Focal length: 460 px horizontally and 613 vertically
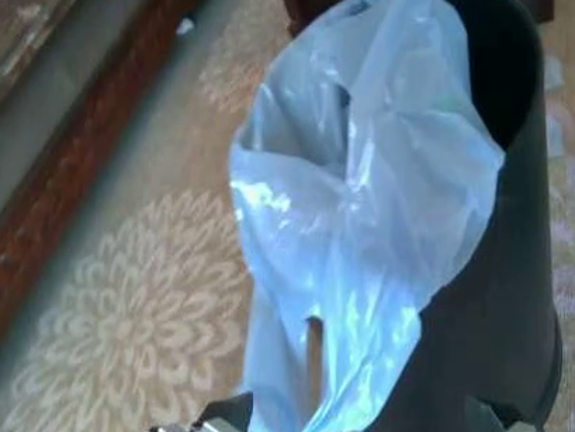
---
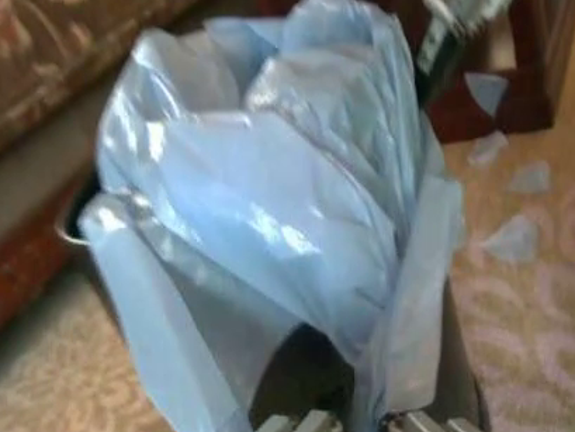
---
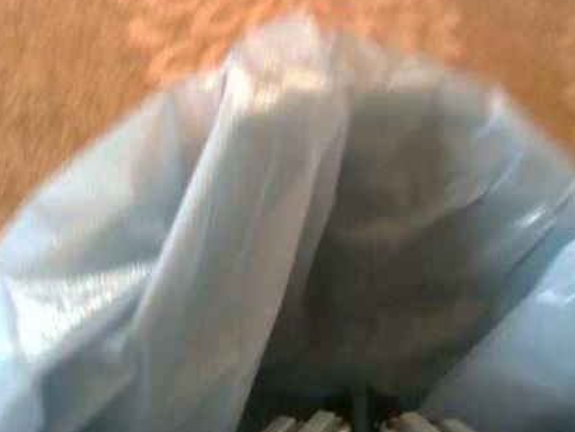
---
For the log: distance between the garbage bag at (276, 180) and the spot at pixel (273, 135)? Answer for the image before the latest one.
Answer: The spot at pixel (273, 135) lies at a distance from the garbage bag at (276, 180) of about 1.7 cm.
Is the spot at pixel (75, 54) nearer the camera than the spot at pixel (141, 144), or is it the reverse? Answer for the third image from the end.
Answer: Comparing how far the spot at pixel (75, 54) and the spot at pixel (141, 144) are from the camera, the nearer is the spot at pixel (75, 54).
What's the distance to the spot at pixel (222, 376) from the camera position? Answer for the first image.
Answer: The spot at pixel (222, 376) is at a depth of 60.4 cm.
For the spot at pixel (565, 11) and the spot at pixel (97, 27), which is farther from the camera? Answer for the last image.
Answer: When the spot at pixel (565, 11) and the spot at pixel (97, 27) are compared by camera distance, the farther is the spot at pixel (565, 11).
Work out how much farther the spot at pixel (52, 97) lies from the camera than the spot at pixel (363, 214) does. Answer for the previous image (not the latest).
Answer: Relative to the spot at pixel (363, 214), the spot at pixel (52, 97) is further back by 62.2 cm.
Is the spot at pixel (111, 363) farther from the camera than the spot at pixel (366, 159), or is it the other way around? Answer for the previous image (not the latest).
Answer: Checking the spot at pixel (111, 363) against the spot at pixel (366, 159), the farther from the camera turns out to be the spot at pixel (111, 363).
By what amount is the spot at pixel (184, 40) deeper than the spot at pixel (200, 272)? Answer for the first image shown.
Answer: The spot at pixel (184, 40) is more remote from the camera than the spot at pixel (200, 272) by 52.0 cm.
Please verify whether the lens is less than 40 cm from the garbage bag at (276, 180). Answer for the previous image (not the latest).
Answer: Yes
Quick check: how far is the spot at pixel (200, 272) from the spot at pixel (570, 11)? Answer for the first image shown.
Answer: The spot at pixel (200, 272) and the spot at pixel (570, 11) sit about 64.4 cm from each other.
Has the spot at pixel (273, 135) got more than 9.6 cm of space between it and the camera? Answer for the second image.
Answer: Yes
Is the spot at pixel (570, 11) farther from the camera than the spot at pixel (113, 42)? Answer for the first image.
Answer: No
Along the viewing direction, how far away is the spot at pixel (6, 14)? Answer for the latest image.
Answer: Relative to the camera, the spot at pixel (6, 14) sits at a depth of 48.7 cm.
